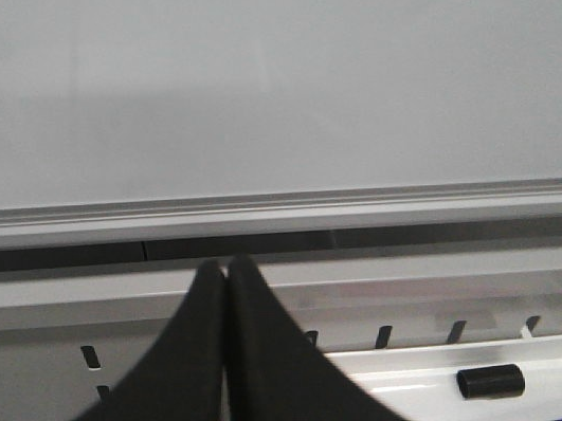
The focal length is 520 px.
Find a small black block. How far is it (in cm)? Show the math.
Pixel: (491, 379)
Endpoints: (458, 387), (524, 379)
Apparent size = sqrt((524 - 458)^2 + (387 - 379)^2) = 66 px
Real size: about 3.4 cm
Distance = focal length * real size / apparent size = 520 * 3.4 / 66 = 26.8 cm
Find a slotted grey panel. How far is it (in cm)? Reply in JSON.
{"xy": [13, 357], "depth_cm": 29.3}
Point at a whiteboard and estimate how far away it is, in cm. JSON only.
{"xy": [224, 51], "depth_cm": 24.0}
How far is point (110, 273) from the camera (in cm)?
25.2
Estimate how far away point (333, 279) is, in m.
0.25
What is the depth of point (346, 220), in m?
0.22
